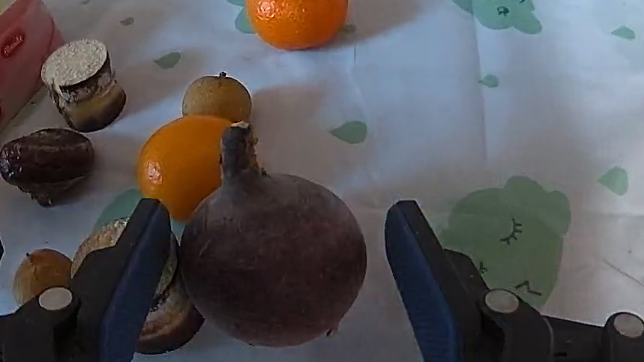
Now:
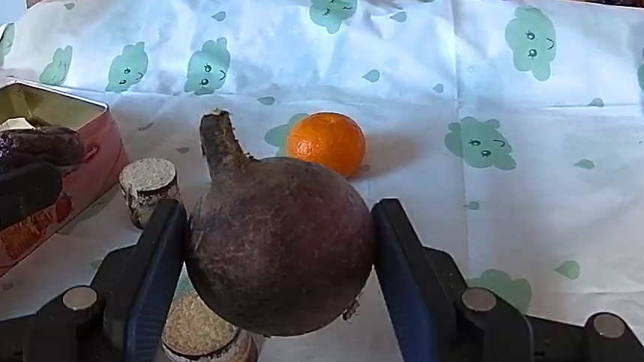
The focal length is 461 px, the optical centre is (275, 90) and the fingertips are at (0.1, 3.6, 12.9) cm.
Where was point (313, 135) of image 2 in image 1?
out of view
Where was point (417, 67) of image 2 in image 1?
out of view
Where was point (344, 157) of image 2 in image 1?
[319, 17]
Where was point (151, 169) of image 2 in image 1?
[78, 56]
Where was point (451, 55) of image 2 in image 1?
out of view
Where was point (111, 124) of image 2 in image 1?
[36, 4]
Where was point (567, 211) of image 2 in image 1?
[606, 95]
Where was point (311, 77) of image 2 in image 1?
out of view
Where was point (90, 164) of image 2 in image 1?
[16, 57]
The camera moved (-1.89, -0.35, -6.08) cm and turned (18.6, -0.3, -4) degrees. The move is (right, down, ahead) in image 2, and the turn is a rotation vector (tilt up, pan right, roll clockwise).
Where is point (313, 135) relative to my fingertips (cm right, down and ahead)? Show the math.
Match in image 1: out of view, so can't triangulate
Estimated depth ≈ 26.4 cm
Right of the camera = (x − centre x) × depth / focal length = (313 − 275) × 26.4 / 461 = 2.2 cm
Down from the camera = (y − centre y) × depth / focal length = (135 − 90) × 26.4 / 461 = 2.6 cm
From the fingertips = (right, down, depth) − fingertips = (2.2, 2.6, 26.4) − (0.1, 3.6, 12.9) = (2.1, -1.0, 13.5) cm
Would the fingertips close on that exact spot? no
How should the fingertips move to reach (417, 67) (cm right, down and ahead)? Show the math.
Match in image 1: out of view, so can't triangulate
Estimated depth ≈ 35.8 cm
Right of the camera ≈ 11.4 cm
Down from the camera ≈ -1.9 cm
From the fingertips = (right, down, depth) − fingertips = (11.4, -1.9, 35.8) − (0.1, 3.6, 12.9) = (11.3, -5.5, 22.9) cm
Would the fingertips close on that exact spot? no
